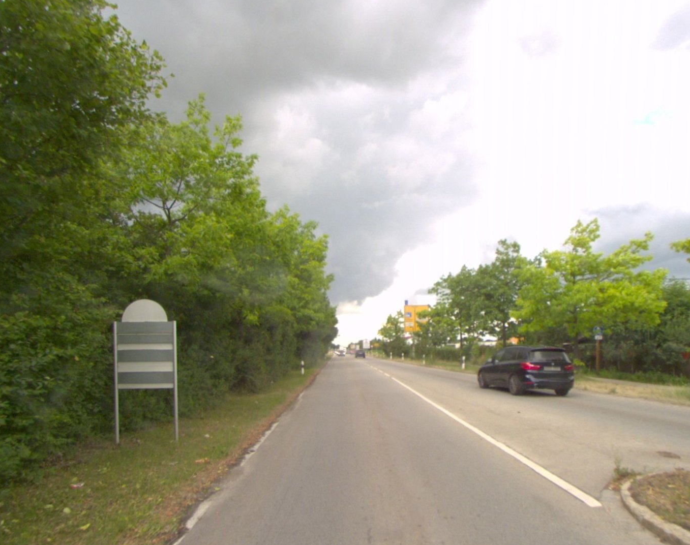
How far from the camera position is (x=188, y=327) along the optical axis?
12060 millimetres

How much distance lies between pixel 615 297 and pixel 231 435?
52.7 feet

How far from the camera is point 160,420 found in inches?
413

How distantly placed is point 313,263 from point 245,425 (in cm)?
920

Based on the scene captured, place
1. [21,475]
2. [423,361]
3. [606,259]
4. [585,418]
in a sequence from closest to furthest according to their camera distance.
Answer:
[21,475], [585,418], [606,259], [423,361]

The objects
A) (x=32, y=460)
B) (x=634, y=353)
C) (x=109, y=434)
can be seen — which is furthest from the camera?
(x=634, y=353)

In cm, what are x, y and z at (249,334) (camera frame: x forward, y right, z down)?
(2070, -418, 286)

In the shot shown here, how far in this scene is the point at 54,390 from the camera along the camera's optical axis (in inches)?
224

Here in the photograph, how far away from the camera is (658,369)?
21.7 meters

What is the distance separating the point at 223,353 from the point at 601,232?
53.0 feet

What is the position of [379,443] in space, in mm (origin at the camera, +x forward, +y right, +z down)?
(8030, 633, 3124)

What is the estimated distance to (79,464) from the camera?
740 centimetres

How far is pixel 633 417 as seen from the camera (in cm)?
1042

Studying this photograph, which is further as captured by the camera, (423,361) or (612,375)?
(423,361)

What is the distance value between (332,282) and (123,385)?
13.4m

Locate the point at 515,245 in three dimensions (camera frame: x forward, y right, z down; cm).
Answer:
(2819, 1046, -150)

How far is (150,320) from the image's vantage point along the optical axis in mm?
8380

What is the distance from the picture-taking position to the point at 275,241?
1195cm

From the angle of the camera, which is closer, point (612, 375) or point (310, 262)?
point (310, 262)

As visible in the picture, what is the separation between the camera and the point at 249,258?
1273 centimetres

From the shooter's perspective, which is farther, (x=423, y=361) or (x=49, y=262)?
(x=423, y=361)

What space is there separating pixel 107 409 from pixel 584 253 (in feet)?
62.6

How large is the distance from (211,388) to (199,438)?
4397 millimetres
